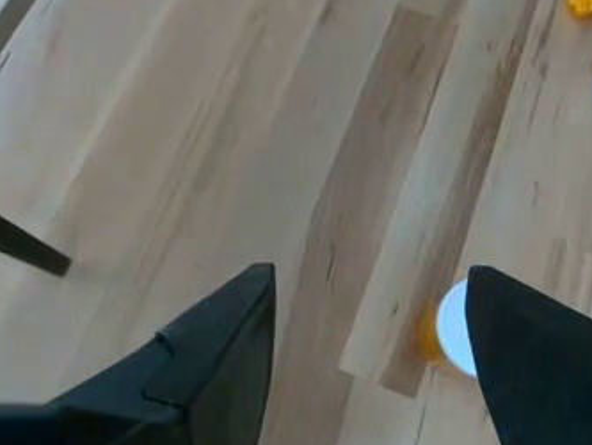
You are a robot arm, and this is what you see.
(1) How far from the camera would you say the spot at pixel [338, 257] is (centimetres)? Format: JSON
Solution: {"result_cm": 32.5}
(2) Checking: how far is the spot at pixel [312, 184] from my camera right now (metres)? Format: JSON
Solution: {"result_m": 0.336}
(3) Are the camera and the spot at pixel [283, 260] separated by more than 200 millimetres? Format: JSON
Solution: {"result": true}
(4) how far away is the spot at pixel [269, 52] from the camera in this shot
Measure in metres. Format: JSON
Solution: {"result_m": 0.361}
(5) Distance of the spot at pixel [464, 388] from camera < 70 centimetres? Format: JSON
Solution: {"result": true}
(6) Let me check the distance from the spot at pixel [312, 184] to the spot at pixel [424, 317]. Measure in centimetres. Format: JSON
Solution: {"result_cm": 9.8}
